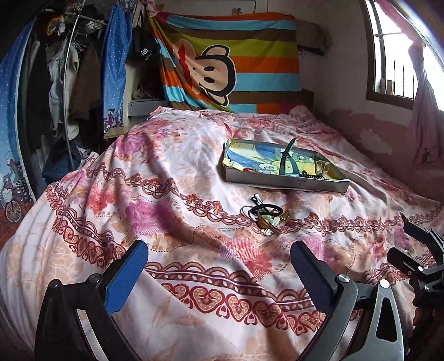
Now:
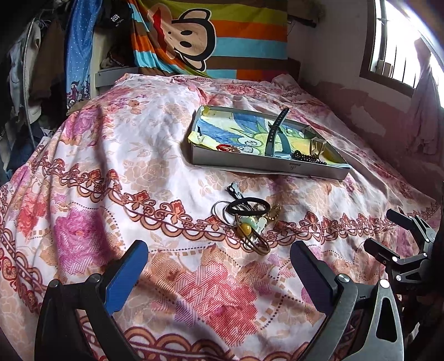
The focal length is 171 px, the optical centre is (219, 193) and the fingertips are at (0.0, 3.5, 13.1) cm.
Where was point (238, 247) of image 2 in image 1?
[259, 233]
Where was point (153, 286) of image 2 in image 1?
[205, 239]
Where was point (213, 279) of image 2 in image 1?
[243, 243]
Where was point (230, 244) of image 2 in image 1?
[253, 230]
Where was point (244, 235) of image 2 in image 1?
[264, 226]
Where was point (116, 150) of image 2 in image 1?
[169, 167]
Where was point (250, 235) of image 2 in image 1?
[268, 226]
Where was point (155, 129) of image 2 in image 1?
[196, 155]
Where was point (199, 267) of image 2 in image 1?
[234, 237]
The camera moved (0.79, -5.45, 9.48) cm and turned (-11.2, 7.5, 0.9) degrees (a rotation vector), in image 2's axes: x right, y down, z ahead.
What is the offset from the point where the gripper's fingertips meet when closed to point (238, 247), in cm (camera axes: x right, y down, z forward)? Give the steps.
Match in image 1: (259, 233)
Lens distortion: small
With the camera's turn undone = (259, 233) rotated by (11.2, -7.5, -0.9) degrees = (236, 198)
Parallax in y = 198 − 247 = -49 px
Pixels from centre = 198 − 193 = 5 px
Depth = (focal length × move down − pixels from centre × move ahead) ÷ parallax = (171 × (-5.45) − 5 × 9.48) ÷ (-49) = (-931.95 − 47.4) ÷ (-49) = -979.35 ÷ (-49) = 20.0 cm
Right of the camera ≈ 2.3 cm
Down from the camera ≈ 6.5 cm
Offset = (right, down, depth) − fingertips = (2.3, 6.5, 20.0) − (0.0, 3.5, 13.1) = (2.3, 3.0, 6.9) cm
Would closing now pinch that exact spot? no
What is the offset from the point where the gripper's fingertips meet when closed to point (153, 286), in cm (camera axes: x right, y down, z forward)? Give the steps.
Match in image 1: (205, 239)
Lens distortion: too large to triangulate
Estimated depth ≈ 11.1 cm
Right of the camera ≈ -5.1 cm
Down from the camera ≈ 7.1 cm
Offset = (right, down, depth) − fingertips = (-5.1, 7.1, 11.1) − (0.0, 3.5, 13.1) = (-5.1, 3.6, -2.0) cm
Would closing now pinch that exact spot? no
